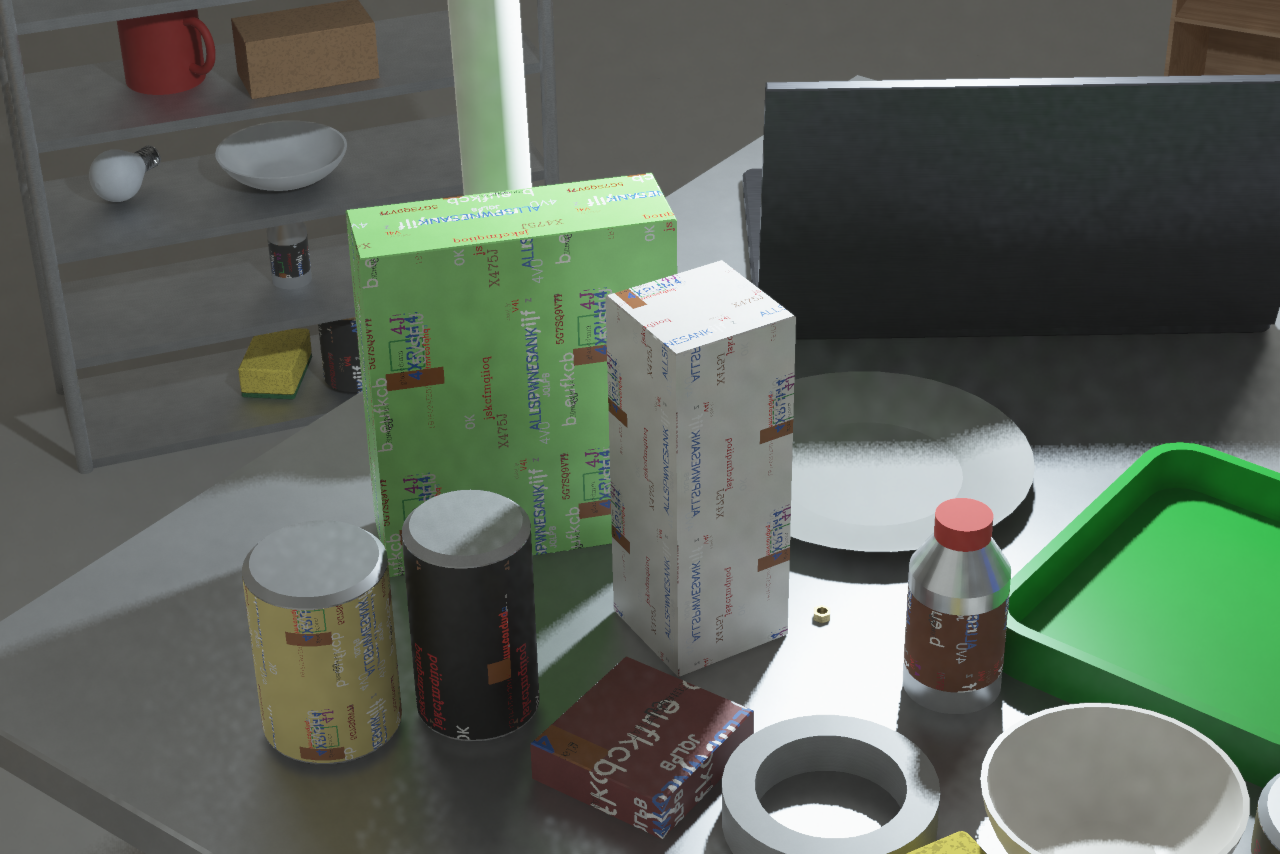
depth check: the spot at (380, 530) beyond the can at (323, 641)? Yes.
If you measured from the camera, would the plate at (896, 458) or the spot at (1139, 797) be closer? The spot at (1139, 797).
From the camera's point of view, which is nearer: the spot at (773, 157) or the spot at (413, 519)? The spot at (413, 519).
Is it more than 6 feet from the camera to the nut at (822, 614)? No.
